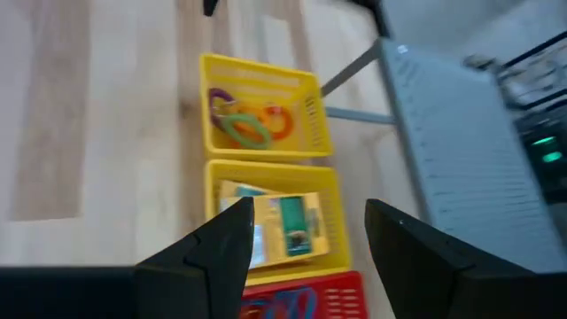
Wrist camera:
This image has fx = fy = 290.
<question>What horizontal-and-vertical displacement aligns the gripper with the card box at 288,228? Measure in cm. Round it. Leave out the unit. Count left and down as positive.</question>
<answer>1, 12</answer>
<question>What is the distance between the camera and the card box at 288,228? Measure in cm. Round it. Leave out the unit.</question>
<answer>31</answer>
